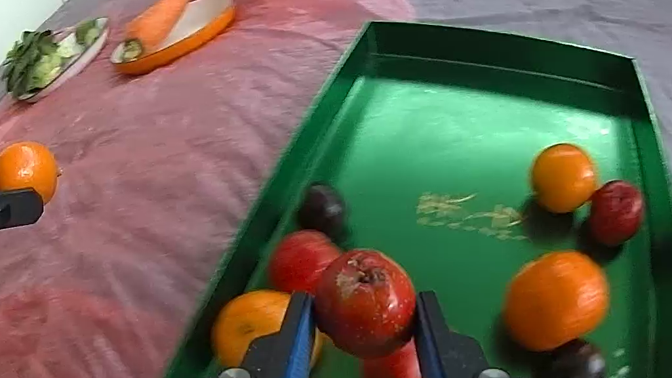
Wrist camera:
Looking through the camera, which side of the larger orange seen at 558,297 does the red apple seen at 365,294 not sit on, left or right?
[A] right [B] left
[A]
Does the red apple fail to be farther from the lens than the carrot?
[A] no [B] yes
[B]
Sweeping the carrot away from the red apple means moving it which way in the image, left or right?
[A] right [B] left
[B]
As a shutter curtain closes across the frame starting from the right, which is hidden last, the larger orange seen at 558,297 or the carrot?
[A] the larger orange [B] the carrot
[B]
